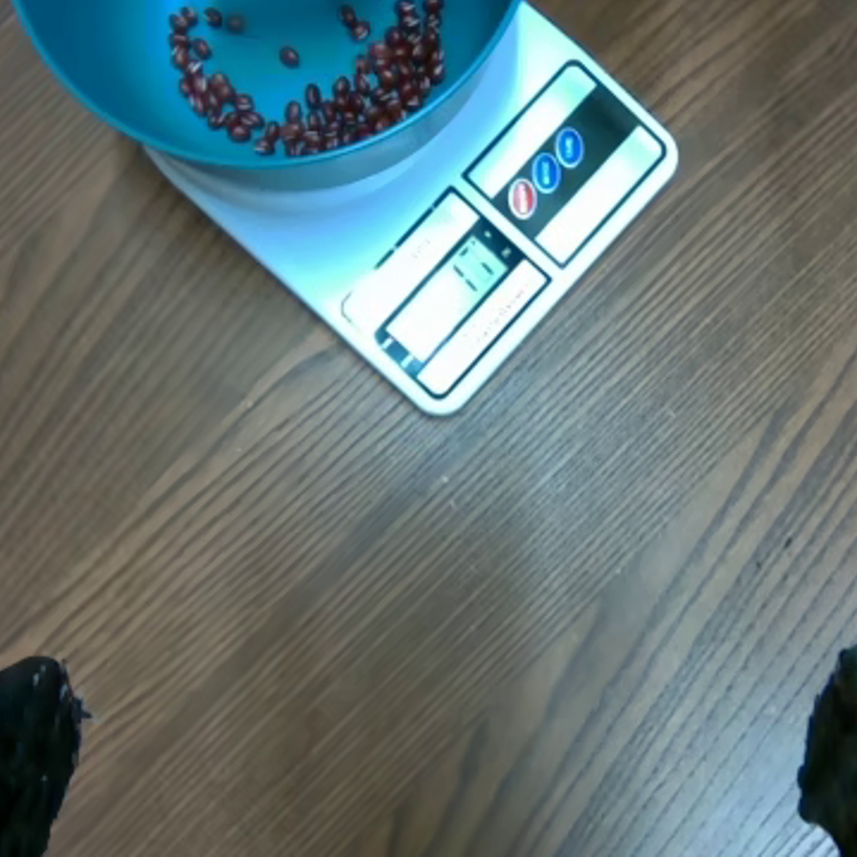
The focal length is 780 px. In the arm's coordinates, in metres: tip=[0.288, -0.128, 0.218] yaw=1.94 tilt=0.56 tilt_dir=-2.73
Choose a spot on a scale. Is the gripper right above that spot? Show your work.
Scale: at (509, 249)
Going straight down, the gripper lands at: (465, 570)
Error right in the image ≈ 0.017 m
Error up in the image ≈ 0.129 m
Image right, in the arm's axes = (cos(yaw), sin(yaw)) = (cos(1.94), sin(1.94)) = (-0.361, 0.933)
Image up, in the arm's axes = (-sin(yaw), cos(yaw)) = (-0.933, -0.361)
Move = error right × image right + error up × image up = 0.017 × (-0.361, 0.933) + 0.129 × (-0.933, -0.361) = (-0.126, -0.031) m
Goal = tip + move = (0.288, -0.128) + (-0.126, -0.031) = (0.162, -0.159) m
Length of the move = √((-0.126)² + (-0.031)²) = 0.130 m
Lined up (within 0.02 m)? 0.130 ≥ 0.02, so no
